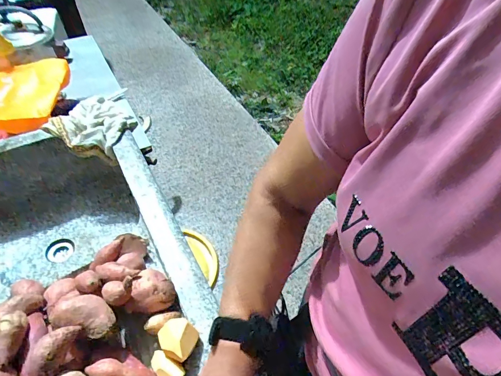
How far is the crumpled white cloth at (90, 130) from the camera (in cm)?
90.6
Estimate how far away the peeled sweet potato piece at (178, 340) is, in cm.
52.1
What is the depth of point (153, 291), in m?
0.538
